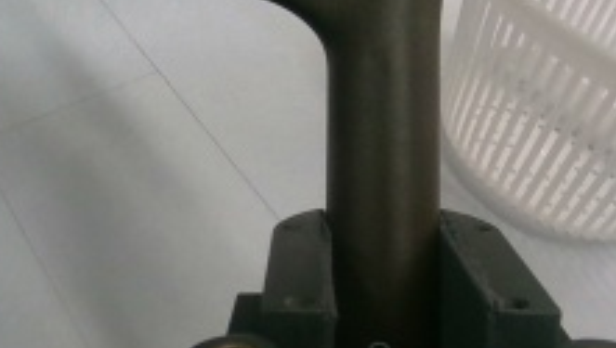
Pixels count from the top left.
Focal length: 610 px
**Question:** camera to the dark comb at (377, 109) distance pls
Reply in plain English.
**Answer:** The z-distance from the camera to the dark comb at (377, 109) is 0.082 metres.

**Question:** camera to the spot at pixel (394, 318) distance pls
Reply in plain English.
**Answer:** The z-distance from the camera to the spot at pixel (394, 318) is 0.083 metres.

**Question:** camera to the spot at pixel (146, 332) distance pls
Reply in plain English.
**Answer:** The z-distance from the camera to the spot at pixel (146, 332) is 0.226 metres.

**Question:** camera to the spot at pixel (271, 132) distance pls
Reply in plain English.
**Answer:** The z-distance from the camera to the spot at pixel (271, 132) is 0.296 metres.

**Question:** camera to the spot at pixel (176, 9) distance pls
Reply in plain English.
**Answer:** The z-distance from the camera to the spot at pixel (176, 9) is 0.349 metres.

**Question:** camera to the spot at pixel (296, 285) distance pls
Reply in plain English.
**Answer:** The z-distance from the camera to the spot at pixel (296, 285) is 0.075 metres.

